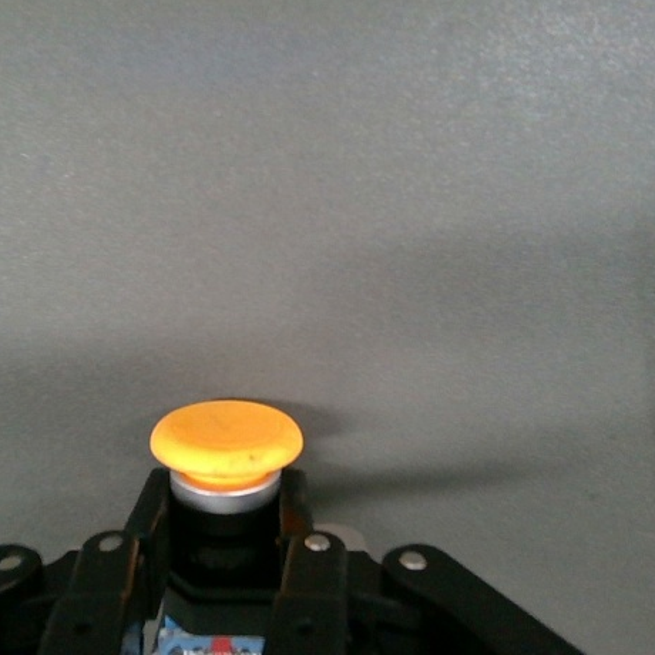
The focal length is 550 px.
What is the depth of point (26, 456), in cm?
17.2
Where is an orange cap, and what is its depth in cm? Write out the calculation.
Location: (227, 444)
Endpoints: (151, 452), (303, 438)
Size in pixels = sqrt((303 - 151)^2 + (452 - 438)^2) = 153 px
Physical size ≈ 4.0 cm
Depth = focal length * physical size / size in pixels = 550 * 4.0 / 153 = 14.4 cm
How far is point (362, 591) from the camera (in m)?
0.11
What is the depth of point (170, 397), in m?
0.17
